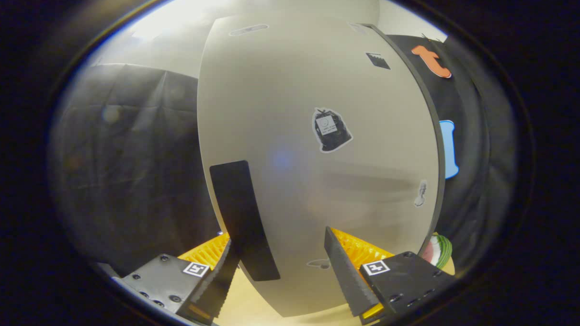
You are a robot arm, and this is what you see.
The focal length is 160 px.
Which object, the spot at x=287, y=203 or the spot at x=177, y=104, has more distance to the camera? spot at x=177, y=104
Straight-line distance, the spot at x=187, y=153 to the spot at x=200, y=207 in centimetres? Number only. 32.3
camera to the spot at x=187, y=153 distance pls
Answer in centimetres. Number only. 67.1
